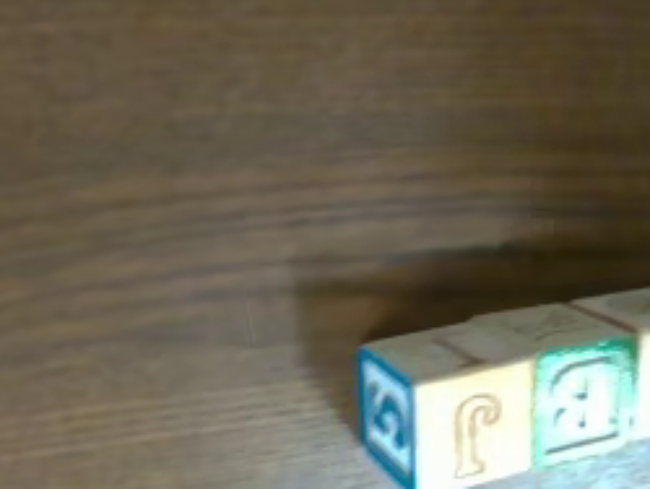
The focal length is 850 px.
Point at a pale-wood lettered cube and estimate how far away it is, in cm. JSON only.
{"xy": [445, 401], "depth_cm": 18.5}
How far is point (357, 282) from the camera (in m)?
0.204
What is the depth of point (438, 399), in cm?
18.4
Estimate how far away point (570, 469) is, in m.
0.245
